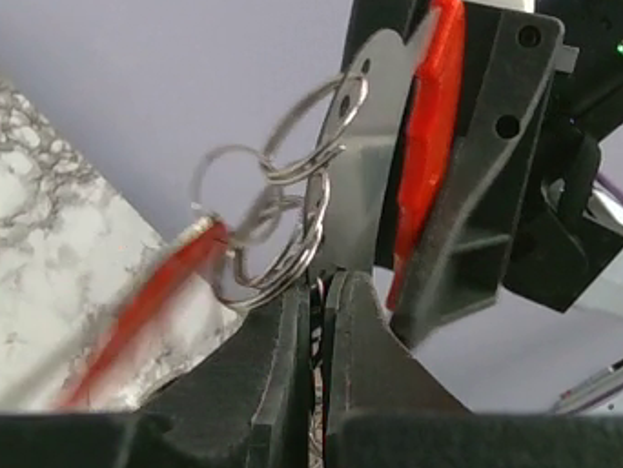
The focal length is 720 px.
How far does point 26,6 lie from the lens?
659mm

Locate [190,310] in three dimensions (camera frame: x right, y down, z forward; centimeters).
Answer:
(-11.8, 7.4, 71.5)

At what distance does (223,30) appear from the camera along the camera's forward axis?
0.672 m

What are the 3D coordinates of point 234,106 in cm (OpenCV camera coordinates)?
(-7.6, -12.7, 70.9)

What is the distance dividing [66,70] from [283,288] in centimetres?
62.3

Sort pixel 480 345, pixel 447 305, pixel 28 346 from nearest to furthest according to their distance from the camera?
pixel 447 305
pixel 28 346
pixel 480 345

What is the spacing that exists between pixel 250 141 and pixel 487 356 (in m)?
0.395

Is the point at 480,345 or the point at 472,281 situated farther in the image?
the point at 480,345

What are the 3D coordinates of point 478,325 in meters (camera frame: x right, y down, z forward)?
(0.199, 0.108, 0.847)

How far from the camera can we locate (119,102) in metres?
0.704

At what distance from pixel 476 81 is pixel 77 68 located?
548mm

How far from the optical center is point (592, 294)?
0.377 meters

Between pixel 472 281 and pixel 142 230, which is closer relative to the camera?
pixel 472 281

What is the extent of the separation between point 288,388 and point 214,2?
0.623 m

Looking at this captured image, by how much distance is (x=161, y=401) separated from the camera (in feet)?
0.279

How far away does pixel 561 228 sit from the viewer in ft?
1.101

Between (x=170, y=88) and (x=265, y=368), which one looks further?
(x=170, y=88)

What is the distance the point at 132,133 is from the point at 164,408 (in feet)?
2.200

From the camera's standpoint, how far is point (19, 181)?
1.974 feet

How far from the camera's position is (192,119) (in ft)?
2.345

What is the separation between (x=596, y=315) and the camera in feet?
2.778

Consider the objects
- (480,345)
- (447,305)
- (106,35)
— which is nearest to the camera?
(447,305)
